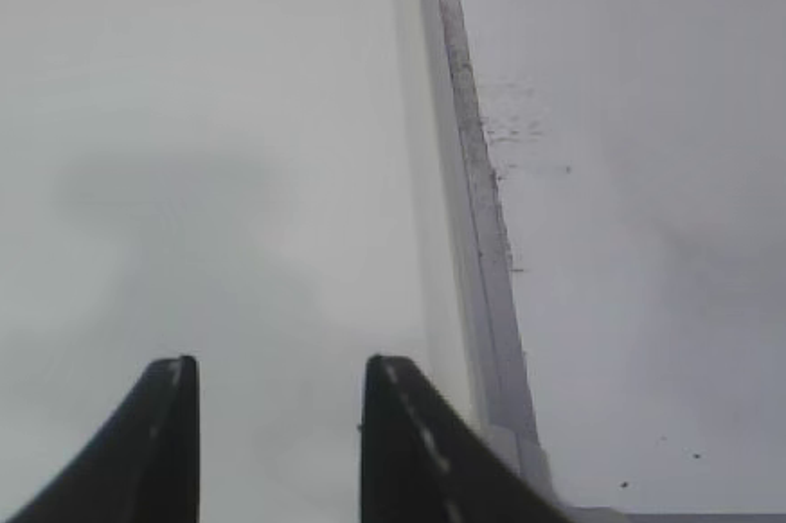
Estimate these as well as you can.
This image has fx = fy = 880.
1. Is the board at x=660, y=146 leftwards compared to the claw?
No
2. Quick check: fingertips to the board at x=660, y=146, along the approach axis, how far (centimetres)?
27.6 cm
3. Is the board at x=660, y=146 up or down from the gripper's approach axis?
Down
